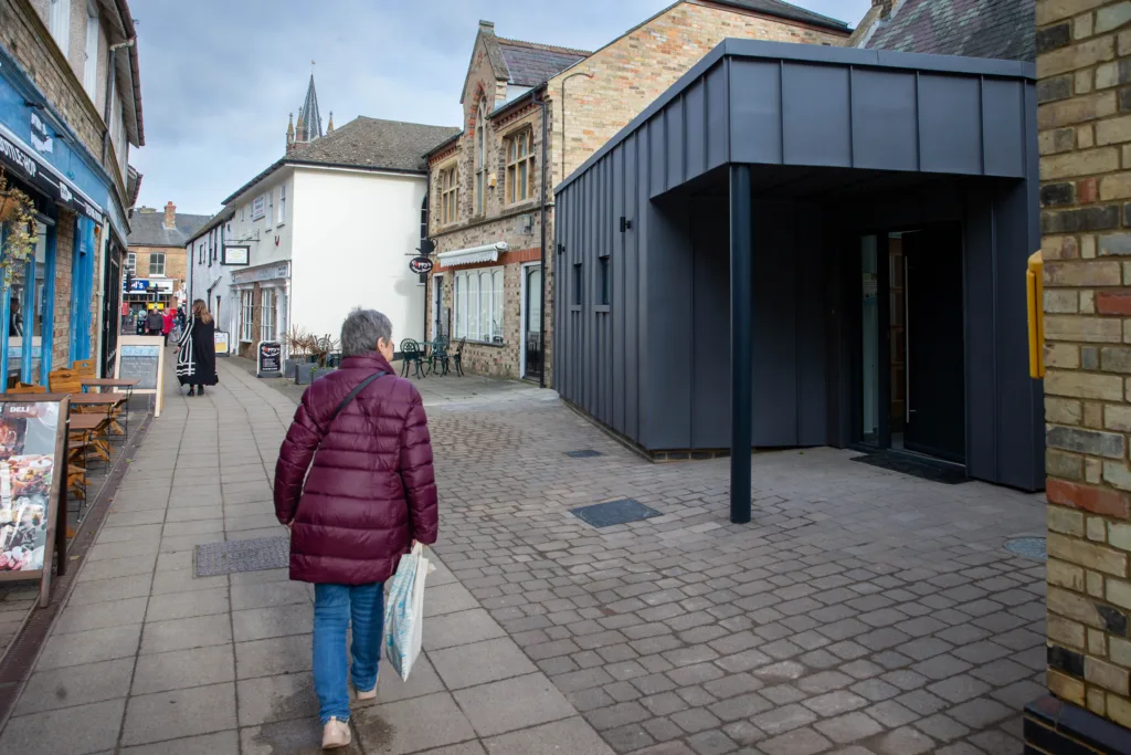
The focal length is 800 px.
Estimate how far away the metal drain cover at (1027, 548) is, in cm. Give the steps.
Edge pixels: (1004, 547), (1045, 549)
Actual size: about 28.3 cm
Apparent size = sqrt((1045 - 1004)^2 + (549 - 547)^2) = 41 px
Depth = focal length * actual size / apparent size = 800 * 28.3 / 41 = 552.2 cm
